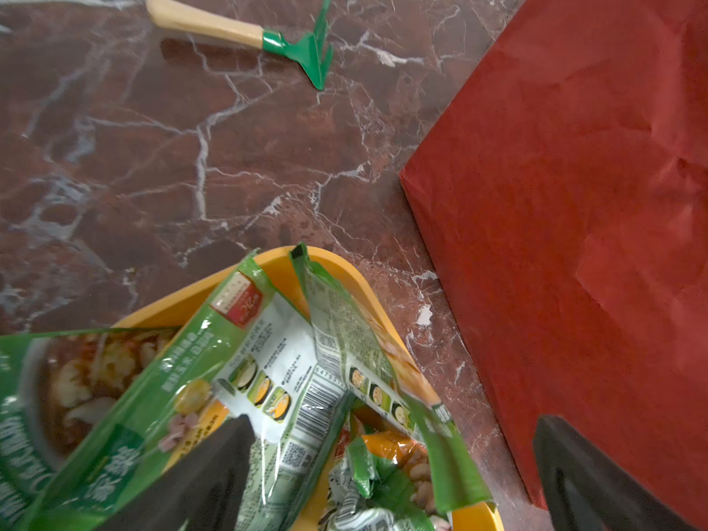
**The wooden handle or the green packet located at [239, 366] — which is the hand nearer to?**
The green packet.

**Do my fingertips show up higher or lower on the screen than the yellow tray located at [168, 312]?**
Lower.

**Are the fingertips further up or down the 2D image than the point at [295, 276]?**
Down.

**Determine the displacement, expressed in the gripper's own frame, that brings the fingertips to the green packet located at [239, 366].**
84 millimetres left; 33 millimetres down; 60 millimetres forward.

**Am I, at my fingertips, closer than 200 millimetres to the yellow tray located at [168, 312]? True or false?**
True.

